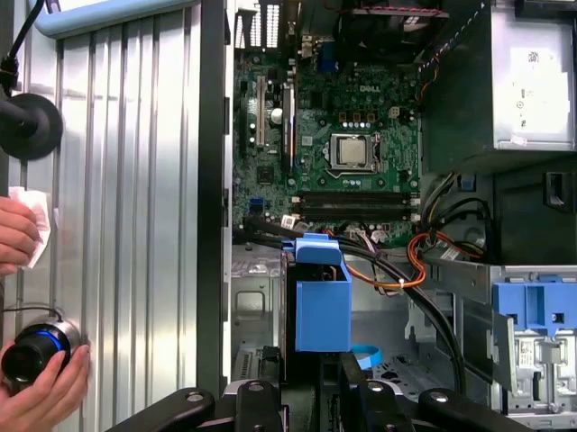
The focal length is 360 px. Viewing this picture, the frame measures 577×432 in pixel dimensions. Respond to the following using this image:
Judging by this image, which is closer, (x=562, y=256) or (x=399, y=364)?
(x=562, y=256)

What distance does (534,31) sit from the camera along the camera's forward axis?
1.058ft

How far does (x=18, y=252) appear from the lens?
0.40 meters

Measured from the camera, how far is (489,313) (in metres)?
0.31

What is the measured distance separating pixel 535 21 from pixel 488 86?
74 millimetres

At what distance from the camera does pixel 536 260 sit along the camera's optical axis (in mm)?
390

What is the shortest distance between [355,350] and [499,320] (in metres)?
0.13

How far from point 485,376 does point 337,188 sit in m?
0.25

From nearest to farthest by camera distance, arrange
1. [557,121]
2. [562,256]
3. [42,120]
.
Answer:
[557,121], [562,256], [42,120]

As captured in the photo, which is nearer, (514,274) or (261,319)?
(514,274)

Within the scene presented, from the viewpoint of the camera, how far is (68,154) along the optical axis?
0.45 metres

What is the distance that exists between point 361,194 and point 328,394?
341mm

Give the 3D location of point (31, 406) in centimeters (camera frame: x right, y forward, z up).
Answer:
(-27.4, 37.5, -19.8)

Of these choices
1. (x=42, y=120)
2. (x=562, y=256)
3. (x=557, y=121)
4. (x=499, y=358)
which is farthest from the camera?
(x=42, y=120)

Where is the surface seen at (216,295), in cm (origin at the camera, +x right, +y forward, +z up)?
(-5.7, 28.1, -5.9)

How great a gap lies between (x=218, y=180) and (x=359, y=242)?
18.3 cm

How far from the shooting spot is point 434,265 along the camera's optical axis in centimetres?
41.1

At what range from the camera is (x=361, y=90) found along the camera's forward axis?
45.4cm

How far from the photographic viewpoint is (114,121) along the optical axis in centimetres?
45.1

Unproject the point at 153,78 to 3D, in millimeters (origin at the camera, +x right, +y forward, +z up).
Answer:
(-174, 456, 183)

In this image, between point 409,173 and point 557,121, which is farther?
point 409,173

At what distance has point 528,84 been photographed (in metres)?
0.32

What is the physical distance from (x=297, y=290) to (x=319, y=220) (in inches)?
12.47
